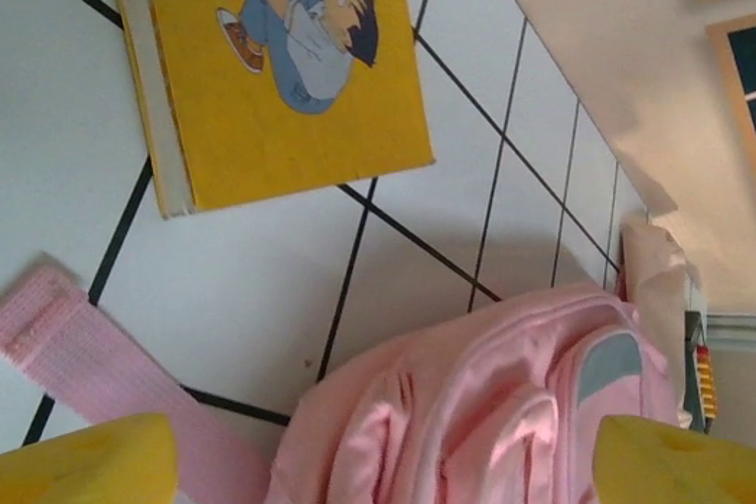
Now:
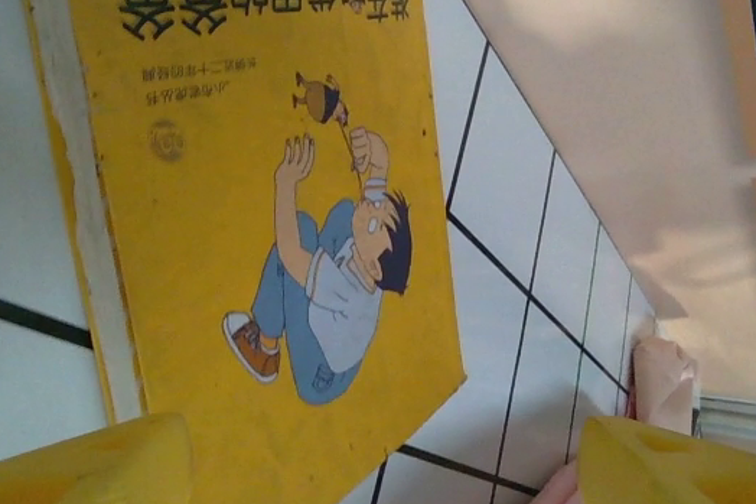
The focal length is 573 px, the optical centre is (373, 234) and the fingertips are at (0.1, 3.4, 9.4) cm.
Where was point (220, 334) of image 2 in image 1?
[214, 18]
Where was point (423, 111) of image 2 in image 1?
out of view
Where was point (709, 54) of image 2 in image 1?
out of view
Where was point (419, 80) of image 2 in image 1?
out of view
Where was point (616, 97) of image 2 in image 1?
out of view
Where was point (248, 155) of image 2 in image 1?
out of view
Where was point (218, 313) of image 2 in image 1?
[213, 4]
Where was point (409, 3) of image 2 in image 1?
out of view
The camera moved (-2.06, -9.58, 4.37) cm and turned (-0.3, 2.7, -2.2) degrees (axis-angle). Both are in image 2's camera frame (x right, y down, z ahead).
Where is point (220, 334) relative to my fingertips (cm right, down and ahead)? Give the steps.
Same point in image 1: (214, 18)
Lens distortion: small
Without the rotation = (214, 18) rotated by (0.3, -2.7, 2.2) degrees = (193, 5)
Disparity in y = 5 - 334 = -329 px
Pixels from centre = 5 - 234 = -229 px
Depth = (focal length * move down - pixels from centre * move ahead) / disparity = (573 * (-9.58) - (-229) * 4.37) / (-329) = (-5489.34 - (-1000.73)) / (-329) = -4488.61 / (-329) = 13.6 cm
Right of the camera = (x - centre x) * depth / focal length = (220 - 373) * 13.6 / 573 = -3.6 cm
Down from the camera = (y - centre y) * depth / focal length = (334 - 234) * 13.6 / 573 = 2.4 cm
From the fingertips = (right, down, depth) - fingertips = (-3.6, 2.4, 13.6) - (0.1, 3.4, 9.4) = (-3.7, -1.0, 4.2) cm
Between the fingers? no
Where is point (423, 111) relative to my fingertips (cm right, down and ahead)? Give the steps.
Same point in image 1: out of view, so can't triangulate
Depth by eye ≈ 21.8 cm
Right of the camera = (x - centre x) * depth / focal length = (423 - 373) * 21.8 / 573 = 1.9 cm
Down from the camera = (y - centre y) * depth / focal length = (111 - 234) * 21.8 / 573 = -4.7 cm
From the fingertips = (right, down, depth) - fingertips = (1.9, -4.7, 21.8) - (0.1, 3.4, 9.4) = (1.8, -8.1, 12.4) cm
Between the fingers? no
